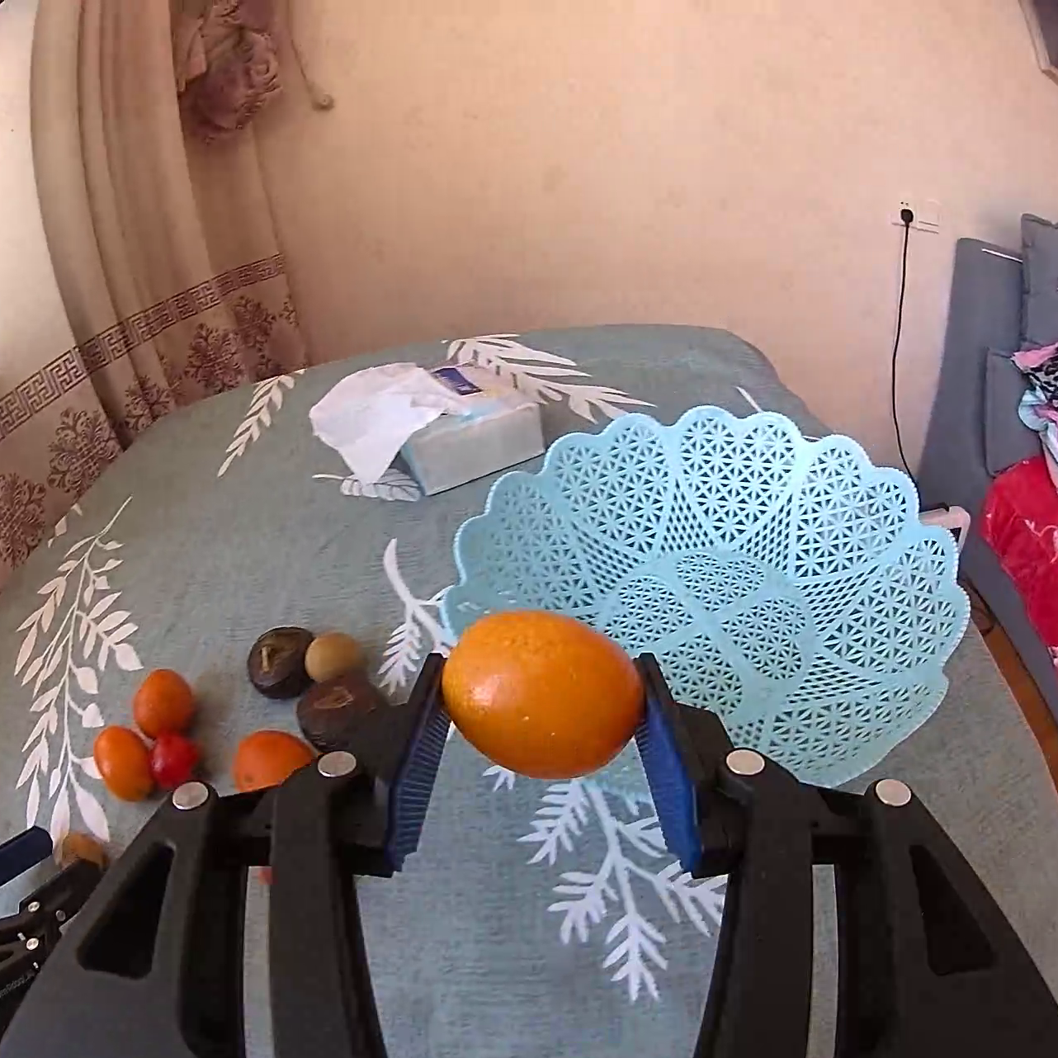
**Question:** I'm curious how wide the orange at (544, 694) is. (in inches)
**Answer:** 1.7 inches

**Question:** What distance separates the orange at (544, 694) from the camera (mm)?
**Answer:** 98 millimeters

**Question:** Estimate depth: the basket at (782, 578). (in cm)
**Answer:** 23.6 centimeters

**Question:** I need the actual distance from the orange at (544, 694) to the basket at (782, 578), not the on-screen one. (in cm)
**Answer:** 18.6 centimeters

